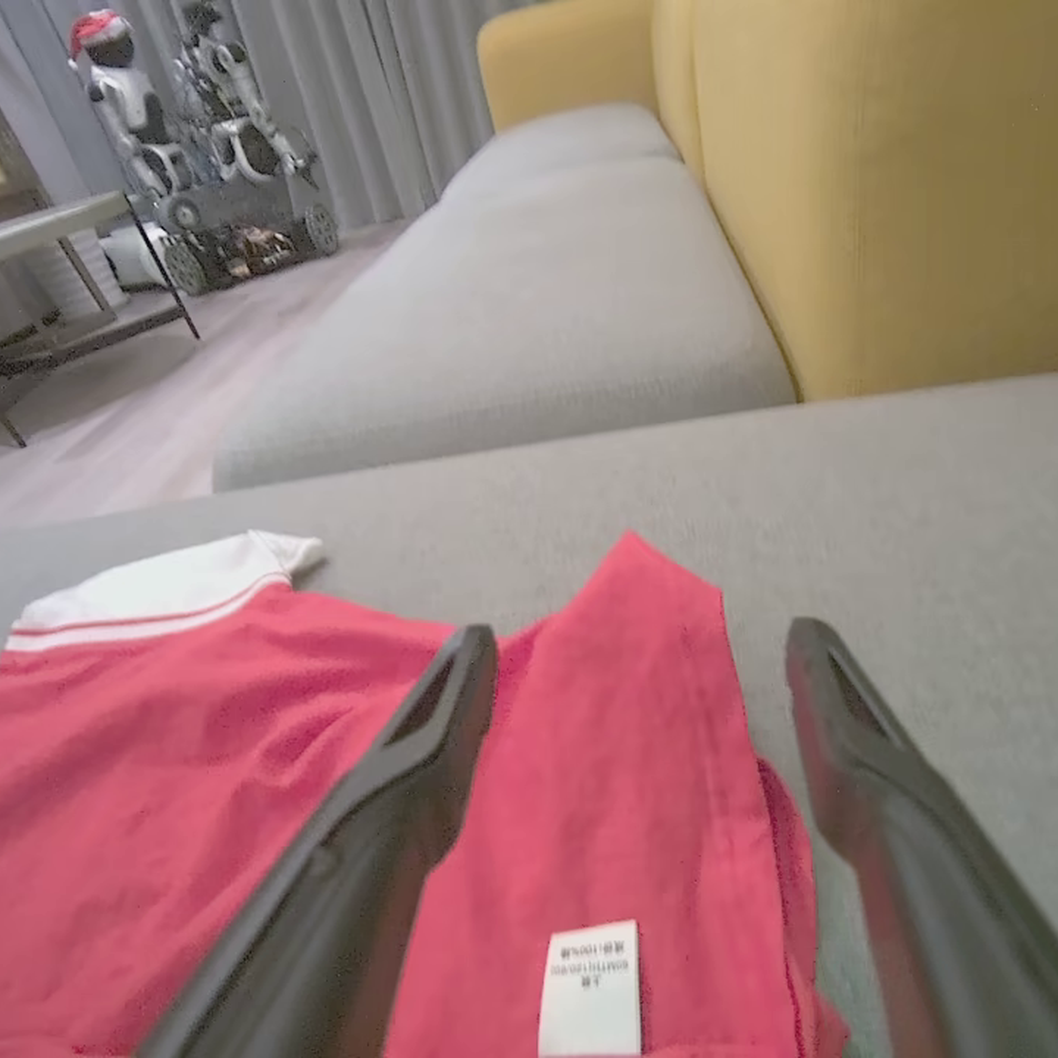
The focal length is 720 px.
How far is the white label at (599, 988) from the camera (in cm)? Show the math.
Real size ~ 2.5 cm
Endpoints: (543, 990), (637, 987)
Size in the image = sqrt((637 - 543)**2 + (990 - 987)**2) = 94 px
Depth = focal length * real size / size in the image = 720 * 2.5 / 94 = 19.1 cm
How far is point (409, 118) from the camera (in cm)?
329.7
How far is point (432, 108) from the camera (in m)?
3.281
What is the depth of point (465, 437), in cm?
64.2
